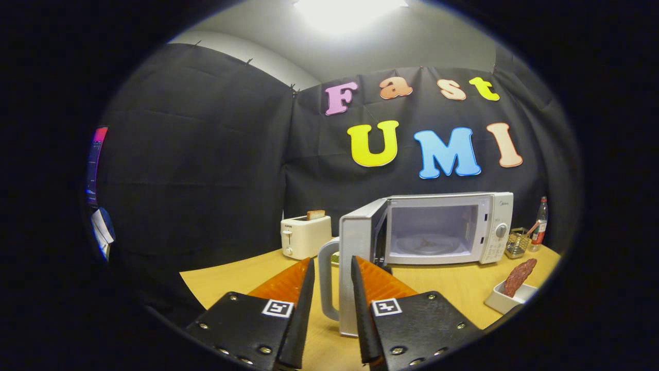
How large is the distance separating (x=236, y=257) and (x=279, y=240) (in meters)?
0.316

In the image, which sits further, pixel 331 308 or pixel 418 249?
pixel 418 249

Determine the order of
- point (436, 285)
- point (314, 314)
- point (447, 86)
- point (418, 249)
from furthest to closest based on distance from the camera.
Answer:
point (447, 86) > point (418, 249) > point (436, 285) > point (314, 314)

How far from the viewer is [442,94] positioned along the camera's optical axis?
27.51 inches

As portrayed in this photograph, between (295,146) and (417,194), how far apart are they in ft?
2.735

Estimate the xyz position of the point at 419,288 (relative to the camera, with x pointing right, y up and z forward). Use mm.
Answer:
(195, -256, 291)

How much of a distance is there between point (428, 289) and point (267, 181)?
0.980 m

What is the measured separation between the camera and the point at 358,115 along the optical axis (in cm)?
96.4

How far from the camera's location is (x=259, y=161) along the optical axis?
921mm

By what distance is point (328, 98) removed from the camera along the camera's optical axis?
41.95 inches

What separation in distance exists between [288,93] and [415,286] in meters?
1.550

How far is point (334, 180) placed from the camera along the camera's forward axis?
96.8 cm

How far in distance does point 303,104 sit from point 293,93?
21.8 cm

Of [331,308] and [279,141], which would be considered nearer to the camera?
[331,308]

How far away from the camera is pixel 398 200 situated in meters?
0.433

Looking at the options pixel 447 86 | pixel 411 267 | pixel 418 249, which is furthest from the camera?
pixel 447 86

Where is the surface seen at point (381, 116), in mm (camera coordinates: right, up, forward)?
(282, 519, 894)

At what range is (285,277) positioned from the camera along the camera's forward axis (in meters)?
0.102

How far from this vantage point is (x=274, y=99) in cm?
100.9

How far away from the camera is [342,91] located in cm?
103.0

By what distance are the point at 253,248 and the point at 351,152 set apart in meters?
0.850

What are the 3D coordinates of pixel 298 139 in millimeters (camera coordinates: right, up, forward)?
(-245, 408, 1085)

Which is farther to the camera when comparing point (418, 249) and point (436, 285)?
point (418, 249)
